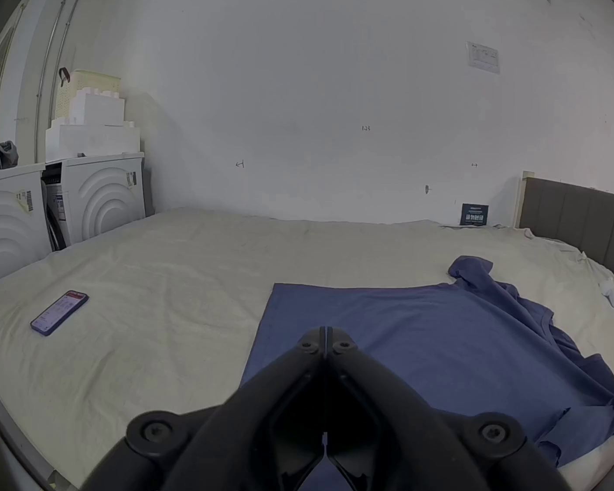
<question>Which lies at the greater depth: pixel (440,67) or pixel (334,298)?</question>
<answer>Pixel (440,67)</answer>
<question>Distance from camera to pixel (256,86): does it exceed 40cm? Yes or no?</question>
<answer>Yes</answer>
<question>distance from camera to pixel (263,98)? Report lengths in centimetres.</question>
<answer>109.2cm</answer>
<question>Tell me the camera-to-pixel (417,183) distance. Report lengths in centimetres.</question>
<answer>113.6cm</answer>
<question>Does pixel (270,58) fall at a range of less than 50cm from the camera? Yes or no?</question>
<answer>No</answer>
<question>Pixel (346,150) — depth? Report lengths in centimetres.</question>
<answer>113.1cm</answer>
